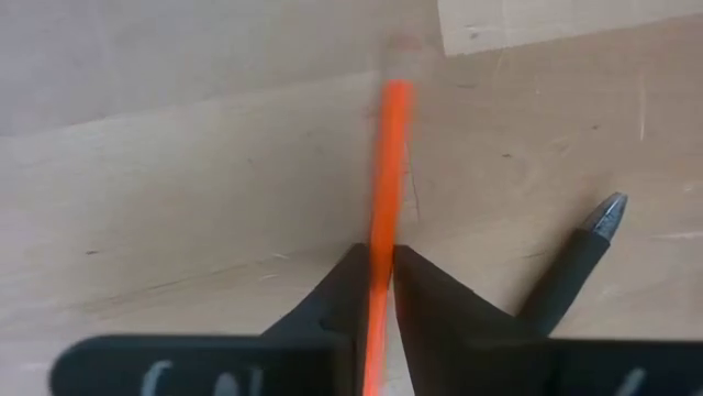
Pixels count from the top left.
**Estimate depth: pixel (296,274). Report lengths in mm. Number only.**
110

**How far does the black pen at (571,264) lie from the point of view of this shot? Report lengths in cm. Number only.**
11.8

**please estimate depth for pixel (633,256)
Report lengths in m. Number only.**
0.133

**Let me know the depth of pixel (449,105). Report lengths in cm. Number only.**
10.8

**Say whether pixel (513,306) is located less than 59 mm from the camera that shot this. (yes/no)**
No

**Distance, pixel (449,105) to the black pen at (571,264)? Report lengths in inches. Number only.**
2.6

